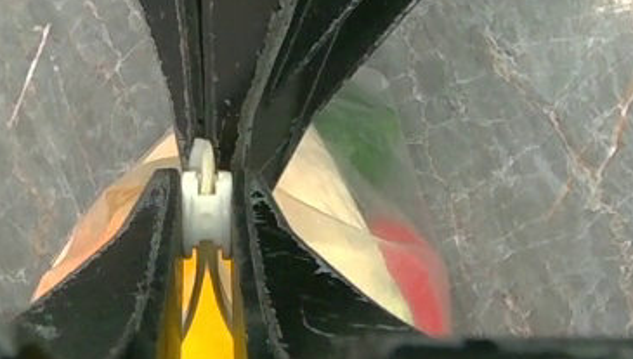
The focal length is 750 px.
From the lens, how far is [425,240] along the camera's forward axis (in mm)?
365

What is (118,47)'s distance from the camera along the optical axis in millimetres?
414

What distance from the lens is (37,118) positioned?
17.22 inches

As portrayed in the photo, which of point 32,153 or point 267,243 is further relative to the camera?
point 32,153

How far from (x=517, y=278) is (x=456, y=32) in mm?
114

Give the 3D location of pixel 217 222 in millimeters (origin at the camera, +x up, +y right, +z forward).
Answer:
(-6, -15, 111)

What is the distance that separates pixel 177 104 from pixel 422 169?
23.5cm

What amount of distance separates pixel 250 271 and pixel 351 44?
3.17 inches

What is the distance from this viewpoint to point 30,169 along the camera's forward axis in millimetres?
441

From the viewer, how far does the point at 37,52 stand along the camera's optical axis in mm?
435

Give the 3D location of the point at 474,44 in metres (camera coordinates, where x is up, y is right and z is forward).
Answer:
(0.063, 0.071, 0.351)

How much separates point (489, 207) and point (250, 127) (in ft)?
0.777

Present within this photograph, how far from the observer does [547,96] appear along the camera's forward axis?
34.3 cm

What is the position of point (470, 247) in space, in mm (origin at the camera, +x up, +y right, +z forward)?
(-30, 68, 359)

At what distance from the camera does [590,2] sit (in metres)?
0.335

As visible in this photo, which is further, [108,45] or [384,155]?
[108,45]

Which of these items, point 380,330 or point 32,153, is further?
point 32,153

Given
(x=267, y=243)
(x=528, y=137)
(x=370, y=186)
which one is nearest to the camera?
(x=267, y=243)

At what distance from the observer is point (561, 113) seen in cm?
34.2

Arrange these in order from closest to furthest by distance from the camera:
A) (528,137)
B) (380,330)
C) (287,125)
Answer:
(380,330) < (287,125) < (528,137)

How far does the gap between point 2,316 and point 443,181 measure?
0.282 m

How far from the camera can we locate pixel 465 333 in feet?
1.191

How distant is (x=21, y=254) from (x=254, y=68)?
1.215 ft
